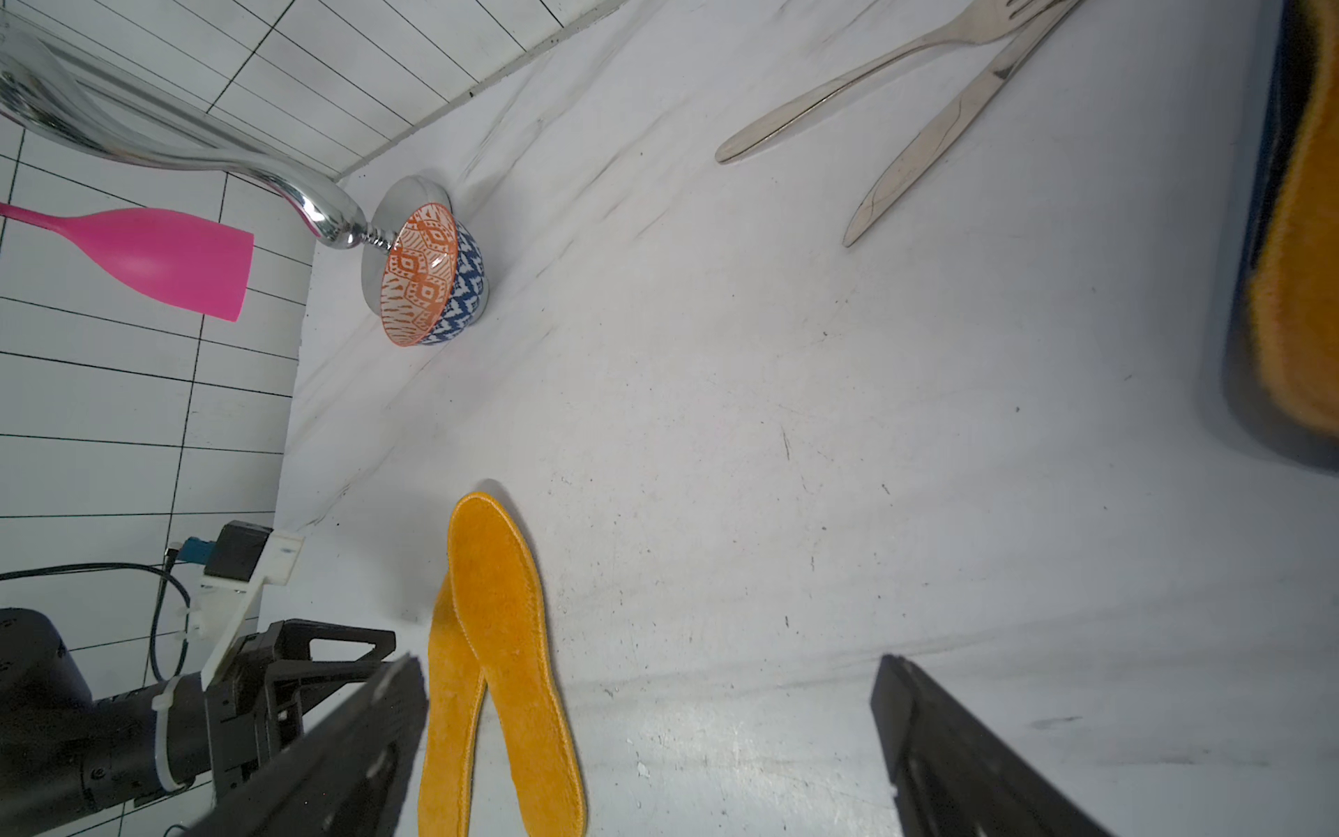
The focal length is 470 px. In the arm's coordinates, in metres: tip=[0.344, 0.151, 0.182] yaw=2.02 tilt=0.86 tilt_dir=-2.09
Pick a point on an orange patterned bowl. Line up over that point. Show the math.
Orange patterned bowl: at (420, 306)
Going straight down, the gripper lands at: (840, 594)
Offset right in the image ≈ -0.359 m
Offset up in the image ≈ 0.220 m
Image right, in the arm's axes = (cos(yaw), sin(yaw)) = (cos(2.02), sin(2.02)) = (-0.434, 0.901)
Image up, in the arm's axes = (-sin(yaw), cos(yaw)) = (-0.901, -0.434)
Move = offset right × image right + offset up × image up = -0.359 × (-0.434, 0.901) + 0.220 × (-0.901, -0.434) = (-0.042, -0.419) m
Target = tip + move = (0.344, 0.151) + (-0.042, -0.419) = (0.302, -0.268) m
Length of the move = √((-0.042)² + (-0.419)²) = 0.421 m
Already lined up (within 0.02 m)? 0.421 ≥ 0.02, so no
